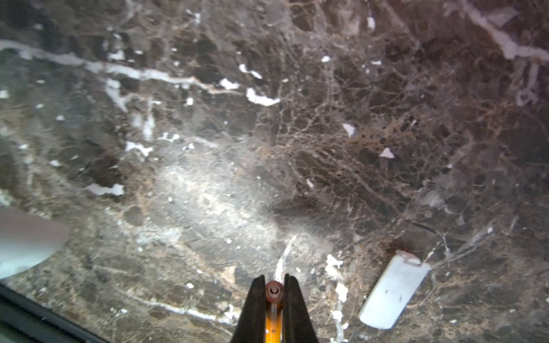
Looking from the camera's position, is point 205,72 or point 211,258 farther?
point 211,258

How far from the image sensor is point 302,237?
0.14 metres

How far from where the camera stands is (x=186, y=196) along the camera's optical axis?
5.59 inches

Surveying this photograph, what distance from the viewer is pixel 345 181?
128 mm

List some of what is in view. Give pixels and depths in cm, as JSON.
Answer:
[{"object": "gripped battery", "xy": [274, 292], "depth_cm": 8.7}]

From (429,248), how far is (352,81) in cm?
11.8

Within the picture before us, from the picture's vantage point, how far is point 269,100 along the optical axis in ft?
0.40

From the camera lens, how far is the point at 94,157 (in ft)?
0.47

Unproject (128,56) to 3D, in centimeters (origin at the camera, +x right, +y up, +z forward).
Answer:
(-9.3, 7.4, 12.5)

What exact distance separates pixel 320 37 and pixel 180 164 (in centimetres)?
11.8

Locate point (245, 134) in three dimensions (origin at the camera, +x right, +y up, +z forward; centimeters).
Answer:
(-1.8, 2.7, 12.8)

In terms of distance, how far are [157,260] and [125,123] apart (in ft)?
0.33

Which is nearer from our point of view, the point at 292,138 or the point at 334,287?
the point at 292,138

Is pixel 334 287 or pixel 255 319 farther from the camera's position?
pixel 334 287

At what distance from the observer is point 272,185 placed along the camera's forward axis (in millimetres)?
134

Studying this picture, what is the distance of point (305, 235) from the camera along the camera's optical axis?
139 millimetres

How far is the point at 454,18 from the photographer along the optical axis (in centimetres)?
10.4
